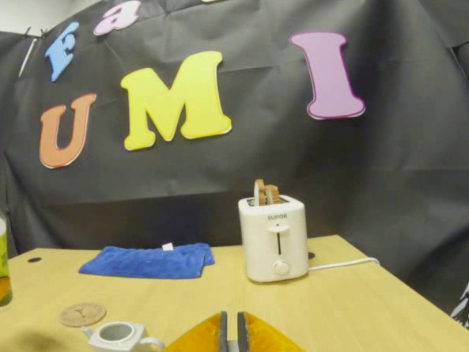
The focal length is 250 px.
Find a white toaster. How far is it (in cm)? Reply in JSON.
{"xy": [274, 223], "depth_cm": 44.6}
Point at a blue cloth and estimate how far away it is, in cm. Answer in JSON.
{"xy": [129, 263], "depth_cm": 59.3}
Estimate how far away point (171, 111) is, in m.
0.698
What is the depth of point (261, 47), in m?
0.614
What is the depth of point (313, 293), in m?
0.398
